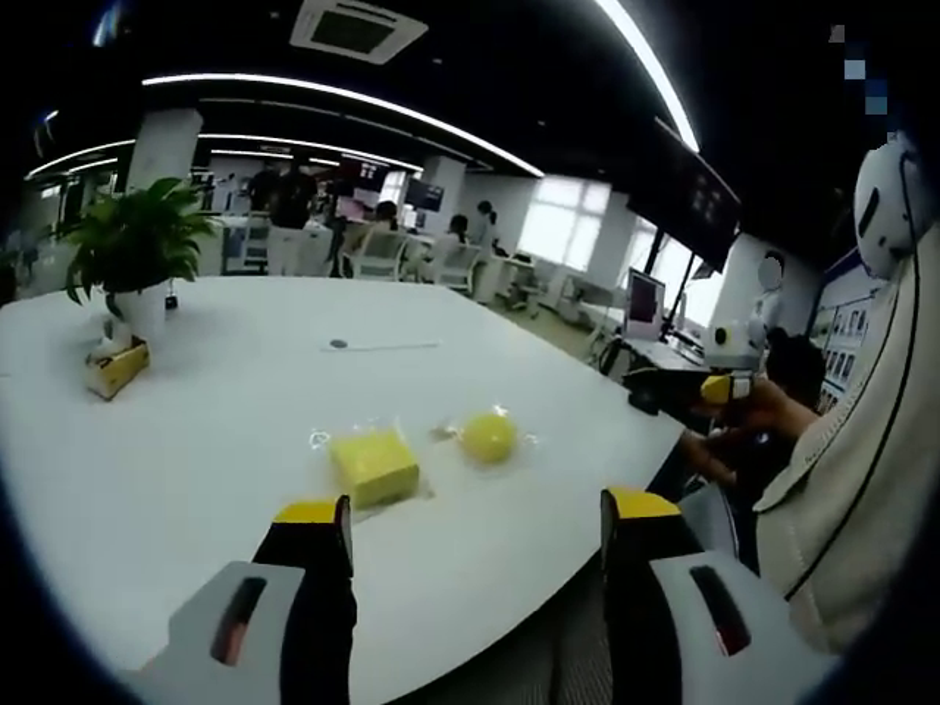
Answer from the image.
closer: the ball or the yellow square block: yellow square block
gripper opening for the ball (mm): 79
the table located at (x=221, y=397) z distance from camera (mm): 352
